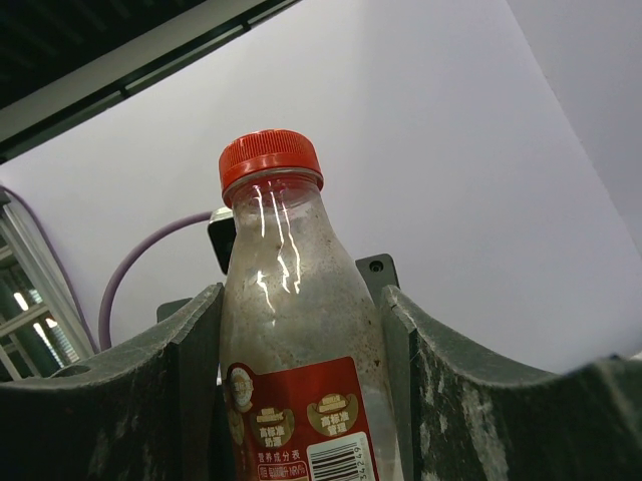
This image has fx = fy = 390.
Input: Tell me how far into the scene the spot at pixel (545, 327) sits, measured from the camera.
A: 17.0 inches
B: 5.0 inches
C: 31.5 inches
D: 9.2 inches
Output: C
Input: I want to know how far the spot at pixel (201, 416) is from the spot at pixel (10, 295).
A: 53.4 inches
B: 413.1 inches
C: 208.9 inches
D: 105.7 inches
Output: D
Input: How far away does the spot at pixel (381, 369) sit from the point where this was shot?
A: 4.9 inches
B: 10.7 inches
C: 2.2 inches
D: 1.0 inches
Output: A
